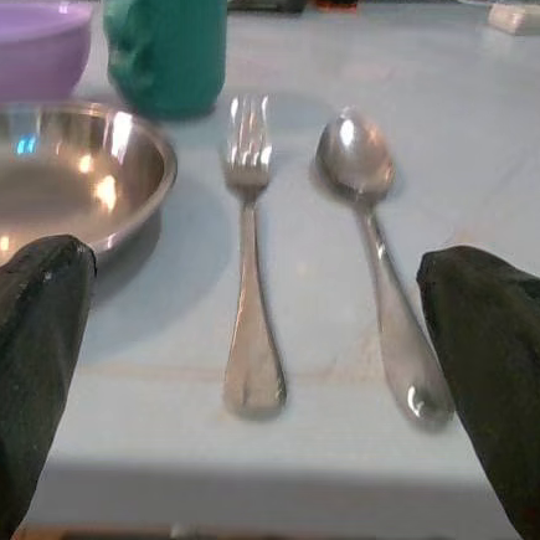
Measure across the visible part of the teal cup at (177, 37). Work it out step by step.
Real span ≈ 7.4 cm
Edge pixels: (106, 37), (226, 37)
Span in the image = 226 - 106 = 120 px
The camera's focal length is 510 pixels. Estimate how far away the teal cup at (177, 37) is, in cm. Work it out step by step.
Distance from the camera = focal length * real span / span in the image = 510 * 7.4 / 120 = 31.4 cm
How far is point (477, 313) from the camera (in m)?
0.080
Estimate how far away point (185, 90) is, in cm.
32.1
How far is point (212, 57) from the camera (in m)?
0.318
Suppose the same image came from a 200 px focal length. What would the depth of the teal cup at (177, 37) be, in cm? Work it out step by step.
Distance from the camera = focal length * real span / span in the image = 200 * 7.4 / 120 = 12.3 cm
